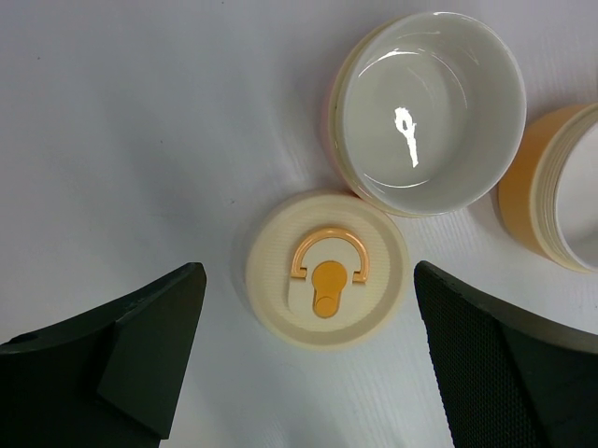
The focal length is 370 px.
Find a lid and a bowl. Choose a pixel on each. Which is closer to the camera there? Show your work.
Lid: at (329, 268), depth ≈ 25.0 cm
Bowl: at (547, 190), depth ≈ 22.3 cm
Comparison: 22.3 < 25.0
Closer to the camera: bowl
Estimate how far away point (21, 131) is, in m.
0.221
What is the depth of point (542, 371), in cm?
6.6
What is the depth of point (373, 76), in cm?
23.1
